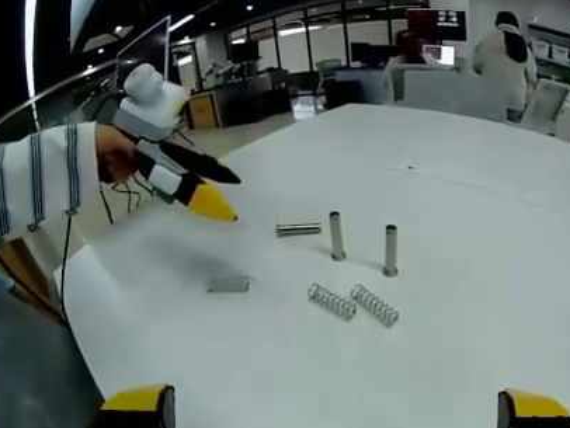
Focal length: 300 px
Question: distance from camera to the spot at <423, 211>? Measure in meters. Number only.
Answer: 0.390

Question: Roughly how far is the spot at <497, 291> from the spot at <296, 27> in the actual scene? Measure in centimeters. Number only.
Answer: 626.3

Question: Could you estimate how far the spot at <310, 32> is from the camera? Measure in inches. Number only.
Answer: 201.4

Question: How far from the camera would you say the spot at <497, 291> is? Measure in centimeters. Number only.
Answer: 23.9

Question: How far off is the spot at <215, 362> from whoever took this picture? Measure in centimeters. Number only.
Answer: 24.1

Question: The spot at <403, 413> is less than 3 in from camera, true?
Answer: No.

